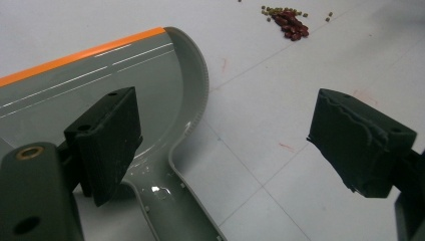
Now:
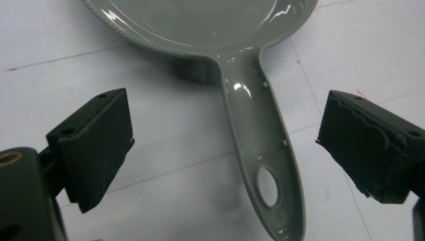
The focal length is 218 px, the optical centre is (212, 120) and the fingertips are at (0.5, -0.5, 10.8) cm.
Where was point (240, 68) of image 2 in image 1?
[156, 174]
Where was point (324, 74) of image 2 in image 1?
[245, 141]
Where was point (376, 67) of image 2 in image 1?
[286, 117]
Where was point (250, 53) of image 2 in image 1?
[161, 158]
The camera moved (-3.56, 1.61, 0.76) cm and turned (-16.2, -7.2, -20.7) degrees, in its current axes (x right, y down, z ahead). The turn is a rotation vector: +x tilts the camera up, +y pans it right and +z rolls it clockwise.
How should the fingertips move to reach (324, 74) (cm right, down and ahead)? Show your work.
In image 1: (245, 141)
Lens distortion: small
Without the rotation = (245, 141) rotated by (16.2, 7.2, 20.7) degrees = (275, 96)
Disparity in x = 275 − 324 = -49 px
Pixels from centre = 275 − 212 = 63 px
Depth = (focal length × move right − pixels from centre × move ahead) ÷ disparity = (218 × (-3.56) − 63 × 0.76) ÷ (-49) = (-776.08 − 47.88) ÷ (-49) = -823.96 ÷ (-49) = 16.8 cm
Right of the camera = (x − centre x) × depth ÷ focal length = (324 − 212) × 16.8 ÷ 218 = 8.6 cm
Down from the camera = (y − centre y) × depth ÷ focal length = (74 − 120) × 16.8 ÷ 218 = -3.5 cm
Offset = (right, down, depth) − fingertips = (8.6, -3.5, 16.8) − (0.5, -0.5, 10.8) = (8.1, -3.0, 6.0) cm
Would closing now pinch that exact spot? no
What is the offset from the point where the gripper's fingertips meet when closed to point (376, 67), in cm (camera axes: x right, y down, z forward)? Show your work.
In image 1: (286, 117)
Lens distortion: small
Without the rotation = (286, 117) rotated by (16.2, 7.2, 20.7) degrees = (328, 87)
Disparity in x = 328 − 376 = -48 px
Pixels from centre = 328 − 212 = 116 px
Depth = (focal length × move right − pixels from centre × move ahead) ÷ disparity = (218 × (-3.56) − 116 × 0.76) ÷ (-48) = (-776.08 − 88.16) ÷ (-48) = -864.24 ÷ (-48) = 18.0 cm
Right of the camera ≈ 13.7 cm
Down from the camera ≈ -4.4 cm
Offset = (right, down, depth) − fingertips = (13.7, -4.4, 18.0) − (0.5, -0.5, 10.8) = (13.2, -3.9, 7.2) cm
Would closing now pinch that exact spot? no
